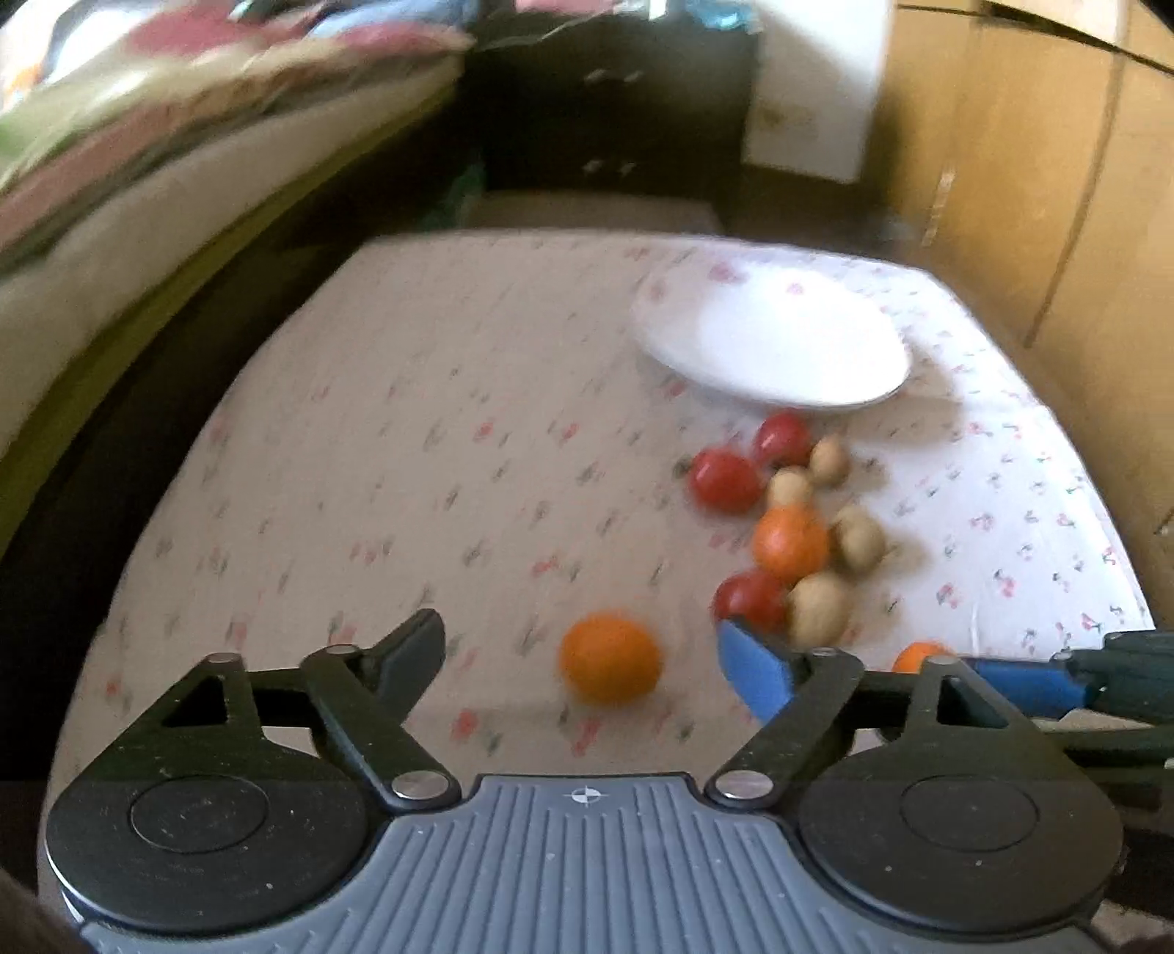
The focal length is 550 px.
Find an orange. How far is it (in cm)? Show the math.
Location: (609, 657)
Opposite edges: (558, 658), (662, 658)
Span in pixels = 662 − 558 = 104 px
Physical span ≈ 3.5 cm
Depth = focal length × physical span / span in pixels = 550 × 3.5 / 104 = 18.5 cm
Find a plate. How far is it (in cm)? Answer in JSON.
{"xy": [776, 336], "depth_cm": 34.9}
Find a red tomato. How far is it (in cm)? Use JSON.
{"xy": [784, 439], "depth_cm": 25.7}
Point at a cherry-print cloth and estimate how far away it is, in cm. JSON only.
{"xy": [458, 435], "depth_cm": 27.6}
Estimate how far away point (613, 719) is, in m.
0.184
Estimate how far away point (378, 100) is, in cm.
47.5
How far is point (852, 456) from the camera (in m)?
0.280
